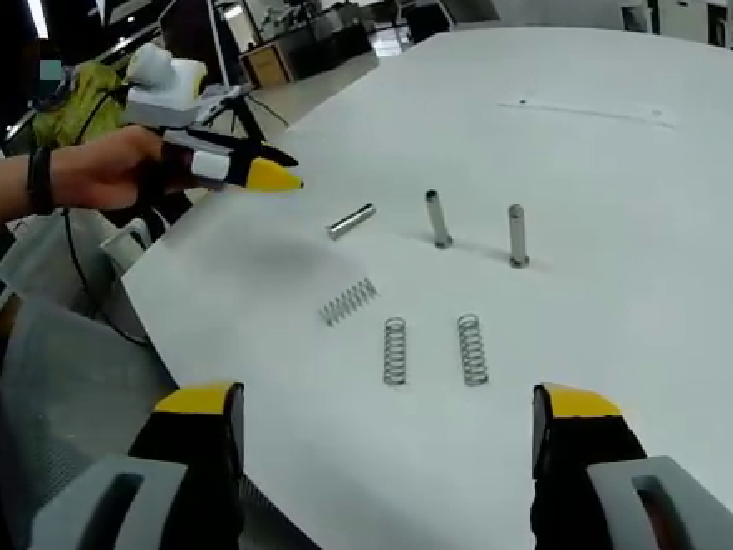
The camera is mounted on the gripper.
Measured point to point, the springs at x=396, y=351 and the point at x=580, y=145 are 33 cm apart.
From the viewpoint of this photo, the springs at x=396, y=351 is 27 cm away.
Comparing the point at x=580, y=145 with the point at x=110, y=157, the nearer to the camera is the point at x=110, y=157.
